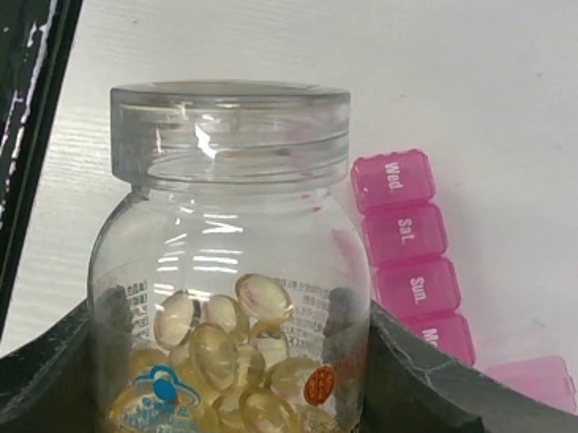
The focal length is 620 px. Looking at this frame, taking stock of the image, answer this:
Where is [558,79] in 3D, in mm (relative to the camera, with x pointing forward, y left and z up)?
(366, -154, 78)

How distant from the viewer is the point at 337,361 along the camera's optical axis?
9.8cm

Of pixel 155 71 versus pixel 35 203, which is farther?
pixel 155 71

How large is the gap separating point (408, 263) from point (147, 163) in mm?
237

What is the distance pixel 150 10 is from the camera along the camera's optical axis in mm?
355

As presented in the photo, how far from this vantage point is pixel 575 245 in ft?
1.132

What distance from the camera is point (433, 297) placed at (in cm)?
30.8

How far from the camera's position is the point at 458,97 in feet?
1.176

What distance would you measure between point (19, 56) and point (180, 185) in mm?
297

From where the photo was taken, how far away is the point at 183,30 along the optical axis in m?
0.353

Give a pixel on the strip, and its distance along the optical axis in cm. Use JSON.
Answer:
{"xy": [409, 261], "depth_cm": 31.2}

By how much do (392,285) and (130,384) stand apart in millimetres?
228

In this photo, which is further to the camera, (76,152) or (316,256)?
(76,152)

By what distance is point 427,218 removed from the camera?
317mm

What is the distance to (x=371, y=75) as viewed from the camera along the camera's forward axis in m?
0.357

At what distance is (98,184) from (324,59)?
0.146 meters

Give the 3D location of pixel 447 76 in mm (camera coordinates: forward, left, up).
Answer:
(361, -90, 80)

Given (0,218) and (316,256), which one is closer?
(316,256)
